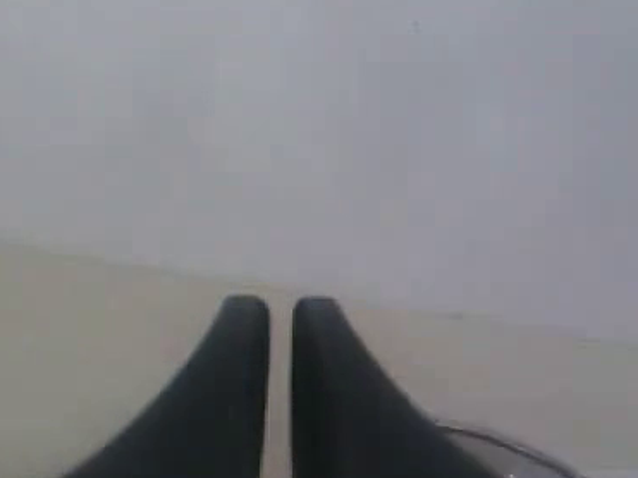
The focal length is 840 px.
### The steel bowl at (571, 477) or the wall at (298, 26): which one is nearer the camera?
The steel bowl

### quick check: point (315, 85) or point (482, 324) closer to cam?
Point (315, 85)

### The wall at (298, 26) to the steel bowl at (571, 477), how far? No need to be exact.
37cm

### Camera distance of point (496, 152)? No need to be exact.
74cm

### I want to know how far point (255, 100) is from the camera. No need to be exact.
69cm

### Camera-to-point (392, 124) range? No need to be exact.
71cm

### 170cm — is point (33, 148) closer than that to the camera? Reply YES or NO.
YES

